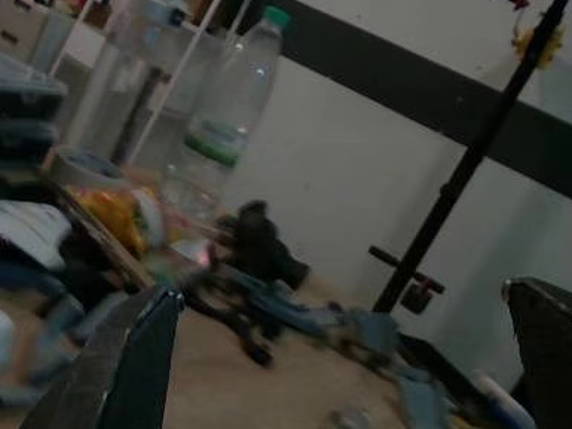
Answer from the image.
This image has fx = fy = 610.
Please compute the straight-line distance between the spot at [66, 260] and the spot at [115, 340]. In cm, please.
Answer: about 37.7 centimetres
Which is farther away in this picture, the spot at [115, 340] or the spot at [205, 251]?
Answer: the spot at [205, 251]
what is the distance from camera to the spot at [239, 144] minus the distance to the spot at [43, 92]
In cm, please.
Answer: about 13.3 centimetres
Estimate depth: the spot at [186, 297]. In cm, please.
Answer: about 55.4 centimetres
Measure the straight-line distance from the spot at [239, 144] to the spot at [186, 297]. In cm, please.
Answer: about 23.4 centimetres
